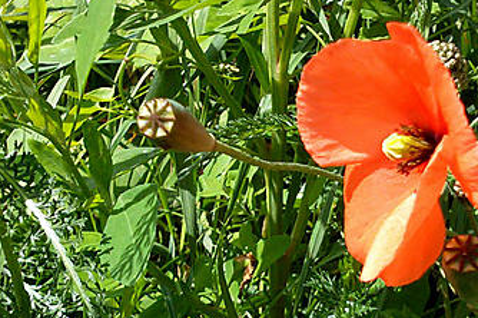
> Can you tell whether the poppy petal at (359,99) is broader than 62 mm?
no
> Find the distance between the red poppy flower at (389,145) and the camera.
37 cm.
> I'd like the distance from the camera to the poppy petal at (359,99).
Its depth is about 37 cm.
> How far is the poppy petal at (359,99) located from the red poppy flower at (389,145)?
I'd say 1 cm.
